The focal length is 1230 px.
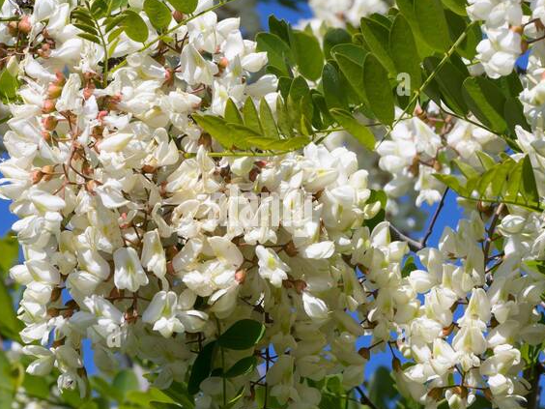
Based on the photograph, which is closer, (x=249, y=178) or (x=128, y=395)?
(x=249, y=178)

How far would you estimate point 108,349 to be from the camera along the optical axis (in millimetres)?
1662

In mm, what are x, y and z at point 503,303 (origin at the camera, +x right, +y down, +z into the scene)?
(318, 136, 1690)

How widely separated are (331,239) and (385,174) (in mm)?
1493

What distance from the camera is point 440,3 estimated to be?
1.77 m

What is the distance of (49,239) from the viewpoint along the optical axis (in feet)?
5.31

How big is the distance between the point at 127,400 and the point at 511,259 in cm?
134

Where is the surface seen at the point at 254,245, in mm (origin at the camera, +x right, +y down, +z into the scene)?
(-23, 52, 1582)

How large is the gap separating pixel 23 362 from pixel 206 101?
139 cm

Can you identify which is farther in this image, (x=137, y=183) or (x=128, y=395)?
(x=128, y=395)

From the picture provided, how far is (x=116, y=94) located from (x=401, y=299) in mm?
488

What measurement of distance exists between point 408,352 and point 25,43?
681 mm

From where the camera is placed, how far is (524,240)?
1.66 metres

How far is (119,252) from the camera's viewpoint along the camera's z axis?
5.16ft

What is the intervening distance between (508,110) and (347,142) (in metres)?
1.53

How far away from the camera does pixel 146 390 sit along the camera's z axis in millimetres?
3114

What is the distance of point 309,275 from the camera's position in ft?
5.32

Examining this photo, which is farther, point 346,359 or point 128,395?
point 128,395

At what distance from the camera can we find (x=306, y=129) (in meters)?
1.70

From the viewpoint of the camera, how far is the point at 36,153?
161cm

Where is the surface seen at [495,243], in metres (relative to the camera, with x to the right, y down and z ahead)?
(0.33, 0.06, 1.83)
